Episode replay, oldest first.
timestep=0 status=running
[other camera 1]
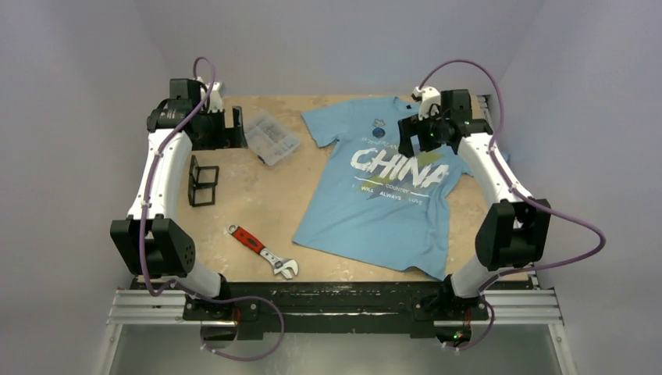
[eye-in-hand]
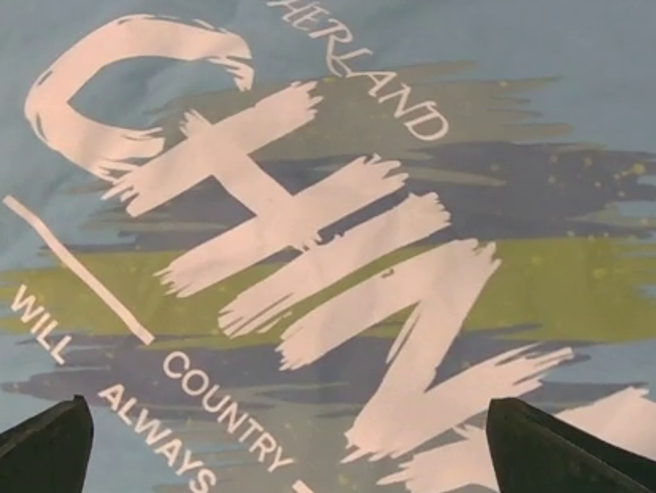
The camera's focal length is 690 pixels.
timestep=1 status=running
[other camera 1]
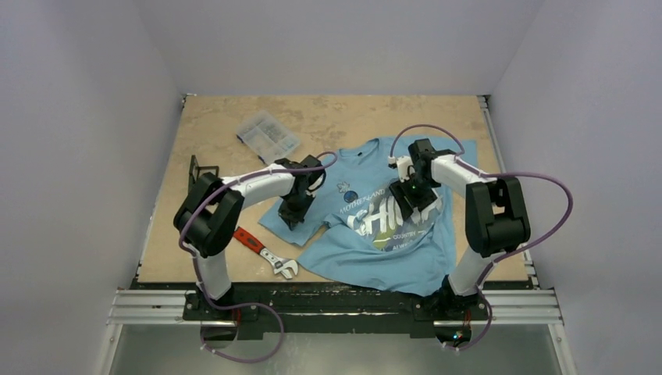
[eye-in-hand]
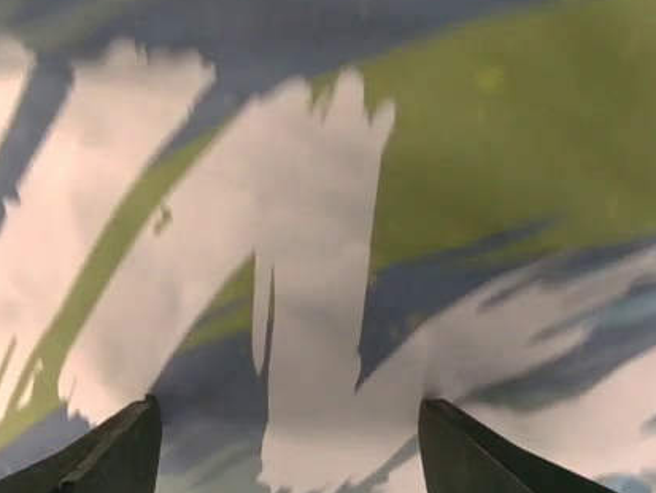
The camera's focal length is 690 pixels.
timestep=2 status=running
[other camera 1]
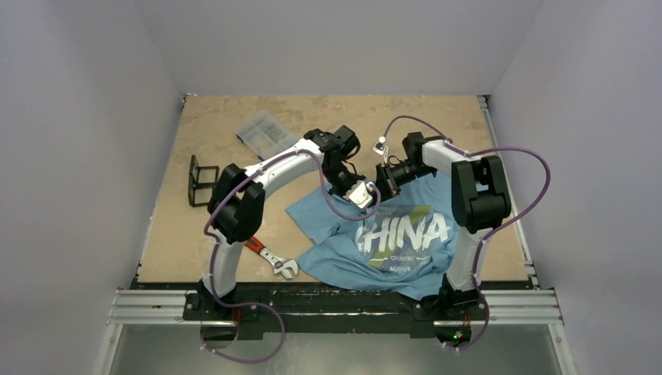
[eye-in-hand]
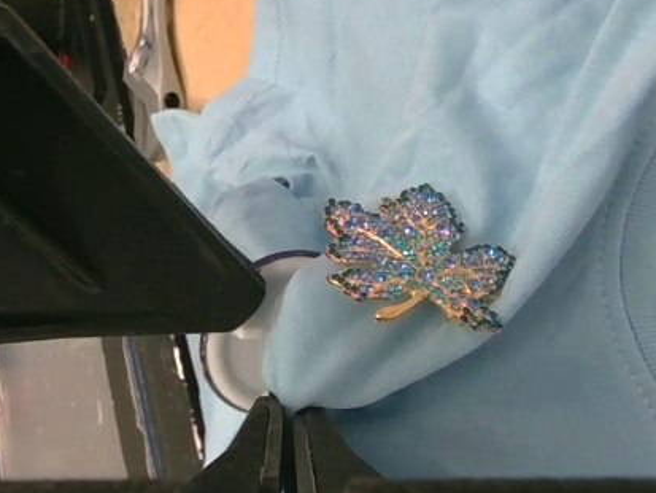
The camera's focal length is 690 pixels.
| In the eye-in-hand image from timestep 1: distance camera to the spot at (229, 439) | 150 millimetres. |
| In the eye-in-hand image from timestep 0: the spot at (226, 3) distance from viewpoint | 317 millimetres. |
